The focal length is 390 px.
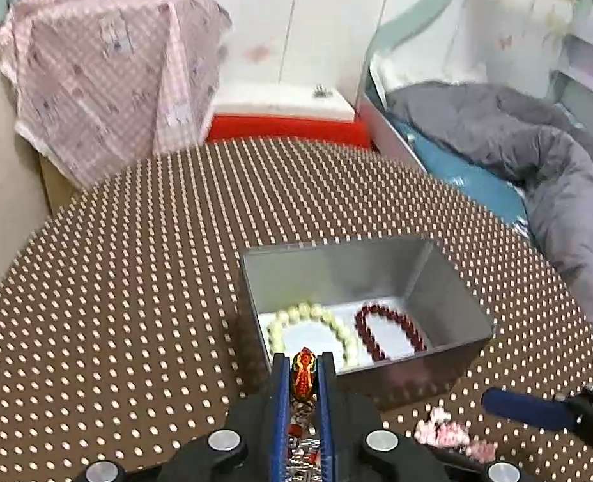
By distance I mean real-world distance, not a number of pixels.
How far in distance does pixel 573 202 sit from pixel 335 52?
3.948 feet

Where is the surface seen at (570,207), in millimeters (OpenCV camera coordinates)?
(665, -93, 794)

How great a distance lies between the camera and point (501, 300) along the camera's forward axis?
33.2cm

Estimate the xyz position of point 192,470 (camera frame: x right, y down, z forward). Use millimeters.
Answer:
(-21, 44, 65)

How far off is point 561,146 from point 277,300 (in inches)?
42.71

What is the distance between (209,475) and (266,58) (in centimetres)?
173.4

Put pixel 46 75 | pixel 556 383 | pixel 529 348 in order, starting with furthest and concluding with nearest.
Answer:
1. pixel 46 75
2. pixel 529 348
3. pixel 556 383

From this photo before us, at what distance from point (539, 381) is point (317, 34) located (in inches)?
64.22

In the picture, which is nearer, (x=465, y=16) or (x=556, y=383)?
(x=556, y=383)

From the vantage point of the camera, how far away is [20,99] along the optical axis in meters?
0.793

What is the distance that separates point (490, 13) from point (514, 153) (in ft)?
3.096

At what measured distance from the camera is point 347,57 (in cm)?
162.7

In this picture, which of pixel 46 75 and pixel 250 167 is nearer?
pixel 250 167

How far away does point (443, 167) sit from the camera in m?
1.168

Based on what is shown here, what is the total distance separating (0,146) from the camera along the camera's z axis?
765 millimetres

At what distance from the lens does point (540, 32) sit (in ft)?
5.170

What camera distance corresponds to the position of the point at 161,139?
3.047 ft

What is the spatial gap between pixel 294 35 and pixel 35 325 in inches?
63.43

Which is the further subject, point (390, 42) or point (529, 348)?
point (390, 42)

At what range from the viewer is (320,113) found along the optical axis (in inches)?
57.97

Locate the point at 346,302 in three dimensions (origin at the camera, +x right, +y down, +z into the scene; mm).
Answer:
(38, 46, 298)

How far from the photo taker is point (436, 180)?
1.586 ft

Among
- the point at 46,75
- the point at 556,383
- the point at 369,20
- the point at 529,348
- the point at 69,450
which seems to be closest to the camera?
the point at 69,450
